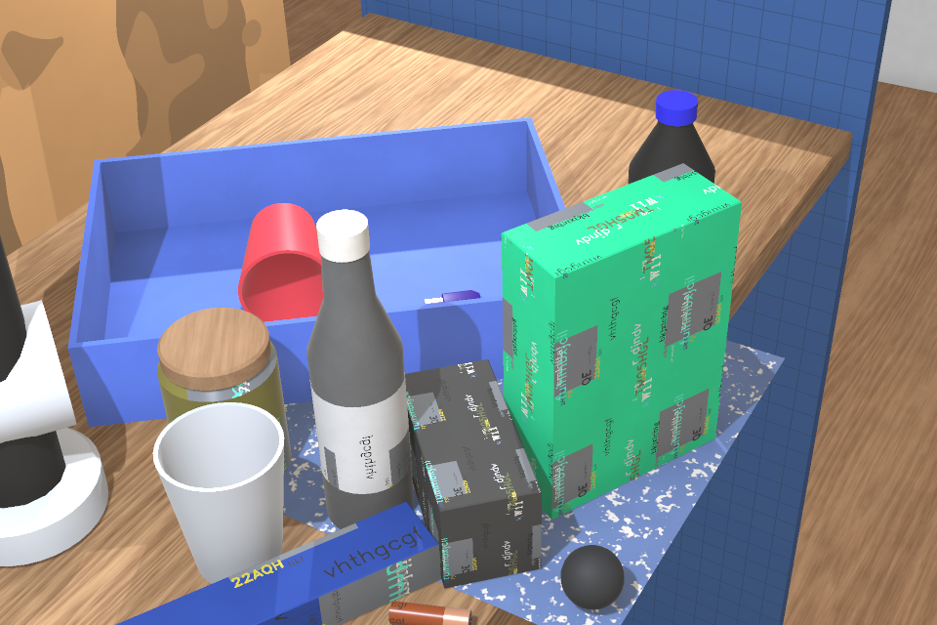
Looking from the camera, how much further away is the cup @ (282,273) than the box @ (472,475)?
0.275 m.
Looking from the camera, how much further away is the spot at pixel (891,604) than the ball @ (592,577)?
1.210 m.
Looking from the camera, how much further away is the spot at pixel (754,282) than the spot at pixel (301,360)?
0.168 m.
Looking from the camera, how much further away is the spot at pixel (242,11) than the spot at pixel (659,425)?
0.657 m.
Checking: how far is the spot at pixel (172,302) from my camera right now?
1.114 m.
